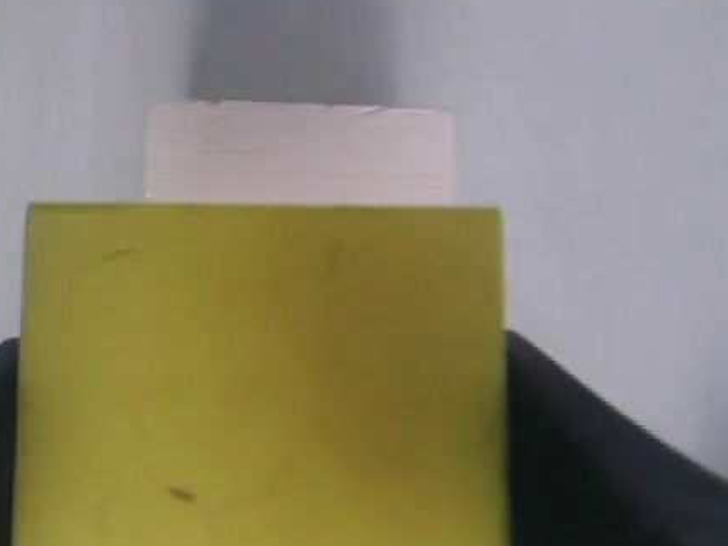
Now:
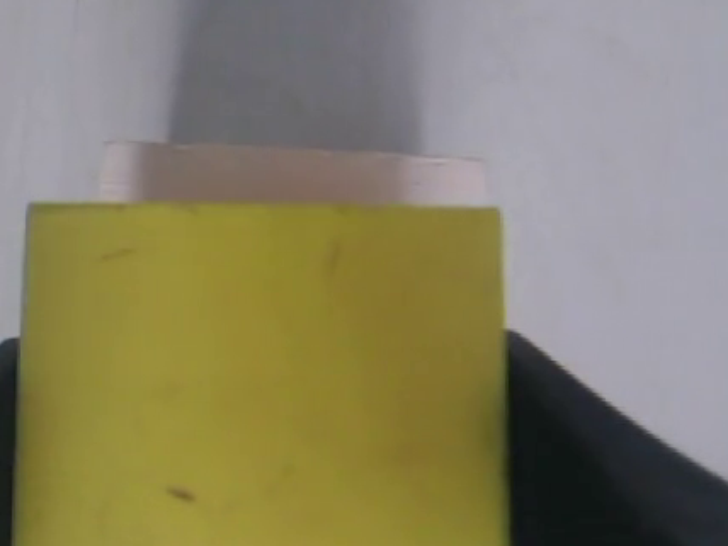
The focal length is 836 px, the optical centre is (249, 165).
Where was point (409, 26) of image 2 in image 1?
[385, 31]
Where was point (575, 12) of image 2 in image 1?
[523, 20]
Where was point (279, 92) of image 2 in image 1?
[277, 86]
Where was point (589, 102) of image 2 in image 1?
[536, 93]
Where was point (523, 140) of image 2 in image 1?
[482, 125]
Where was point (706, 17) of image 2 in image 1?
[630, 24]
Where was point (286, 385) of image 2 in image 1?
moved
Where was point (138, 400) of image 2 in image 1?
moved
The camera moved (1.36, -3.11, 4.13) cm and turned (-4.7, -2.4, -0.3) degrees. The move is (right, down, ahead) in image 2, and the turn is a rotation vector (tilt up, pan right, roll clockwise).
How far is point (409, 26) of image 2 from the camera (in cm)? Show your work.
In image 1: (385, 31)
Lens distortion: small
With the camera's turn undone = (385, 31) rotated by (4.7, 2.4, 0.3) degrees = (425, -41)
Shift in y = -41 - 26 = -67 px
Pixels from centre = -41 - 165 = -206 px
Depth = (focal length * move down - pixels from centre * move ahead) / shift = (836 * (-3.11) - (-206) * 4.13) / (-67) = (-2599.96 - (-850.78)) / (-67) = -1749.18 / (-67) = 26.1 cm
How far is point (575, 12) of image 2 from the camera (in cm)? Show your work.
In image 1: (523, 20)
Lens distortion: small
With the camera's turn undone = (523, 20) rotated by (4.7, 2.4, 0.3) degrees = (569, -53)
Shift in y = -53 - 12 = -65 px
Pixels from centre = -53 - 165 = -218 px
Depth = (focal length * move down - pixels from centre * move ahead) / shift = (836 * (-3.11) - (-218) * 4.13) / (-65) = (-2599.96 - (-900.34)) / (-65) = -1699.62 / (-65) = 26.1 cm
